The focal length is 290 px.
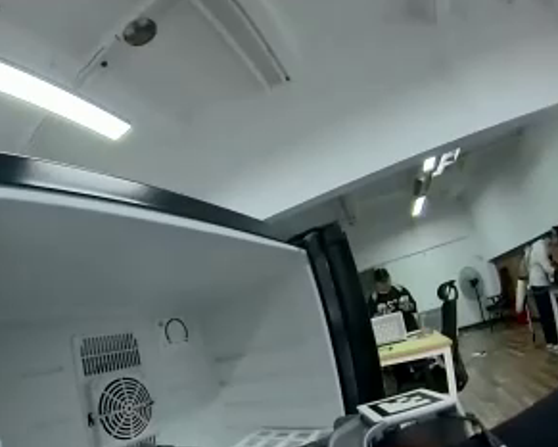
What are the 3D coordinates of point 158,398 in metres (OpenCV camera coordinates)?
(-0.149, 0.235, 0.319)

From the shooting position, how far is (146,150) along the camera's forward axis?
3495 millimetres

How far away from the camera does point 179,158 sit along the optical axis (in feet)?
11.162

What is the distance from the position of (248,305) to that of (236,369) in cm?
10.0

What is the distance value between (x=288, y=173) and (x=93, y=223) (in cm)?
282.6

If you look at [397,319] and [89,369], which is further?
[397,319]

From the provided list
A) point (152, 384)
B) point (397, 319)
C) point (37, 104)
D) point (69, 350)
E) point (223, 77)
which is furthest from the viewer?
point (223, 77)

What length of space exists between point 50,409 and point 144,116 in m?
3.384

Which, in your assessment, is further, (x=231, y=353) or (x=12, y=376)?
(x=231, y=353)

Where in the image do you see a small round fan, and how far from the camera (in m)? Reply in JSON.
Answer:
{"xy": [123, 407], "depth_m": 0.259}

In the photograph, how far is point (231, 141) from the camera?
3218mm

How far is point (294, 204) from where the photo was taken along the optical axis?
9.319 feet

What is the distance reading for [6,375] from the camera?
0.168 meters

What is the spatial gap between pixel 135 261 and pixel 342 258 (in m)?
0.270

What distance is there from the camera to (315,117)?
2979 millimetres

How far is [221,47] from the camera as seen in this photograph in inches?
109.41

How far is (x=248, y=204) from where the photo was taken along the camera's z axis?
300.2 cm

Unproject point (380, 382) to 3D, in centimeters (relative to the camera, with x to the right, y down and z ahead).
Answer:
(14.3, 18.9, 35.4)
